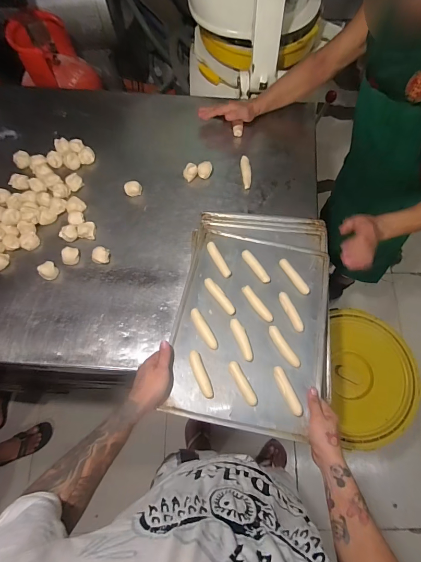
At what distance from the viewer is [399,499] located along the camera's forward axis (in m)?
1.244

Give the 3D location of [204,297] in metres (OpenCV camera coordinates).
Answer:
(-0.013, 0.041, 0.716)

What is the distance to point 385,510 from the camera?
1248mm

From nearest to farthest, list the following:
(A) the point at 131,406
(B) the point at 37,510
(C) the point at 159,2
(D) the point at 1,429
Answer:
(B) the point at 37,510
(A) the point at 131,406
(D) the point at 1,429
(C) the point at 159,2

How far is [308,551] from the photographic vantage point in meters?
0.296

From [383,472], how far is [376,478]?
0.167 ft

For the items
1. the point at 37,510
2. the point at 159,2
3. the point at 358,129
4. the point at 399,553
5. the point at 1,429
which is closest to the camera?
the point at 37,510

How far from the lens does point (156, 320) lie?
2.546 feet

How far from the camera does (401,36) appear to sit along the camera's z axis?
60.2 centimetres

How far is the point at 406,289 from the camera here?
155.1 cm

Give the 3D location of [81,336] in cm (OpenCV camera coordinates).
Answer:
(-31.2, 13.7, 76.1)

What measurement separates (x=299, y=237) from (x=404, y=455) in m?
1.251

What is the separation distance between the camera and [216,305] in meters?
0.709

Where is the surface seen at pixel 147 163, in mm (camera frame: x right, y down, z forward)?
(-179, -335, 928)

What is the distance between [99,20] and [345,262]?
1336 mm

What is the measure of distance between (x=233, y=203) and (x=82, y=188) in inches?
16.44

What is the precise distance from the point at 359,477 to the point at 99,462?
1.309m

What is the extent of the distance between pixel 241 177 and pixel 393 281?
3.818ft

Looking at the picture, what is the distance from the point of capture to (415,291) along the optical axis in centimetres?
152.1

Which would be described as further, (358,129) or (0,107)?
(0,107)

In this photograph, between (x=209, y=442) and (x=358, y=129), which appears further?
(x=209, y=442)

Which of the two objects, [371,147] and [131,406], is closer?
[131,406]

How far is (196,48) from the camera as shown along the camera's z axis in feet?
3.658
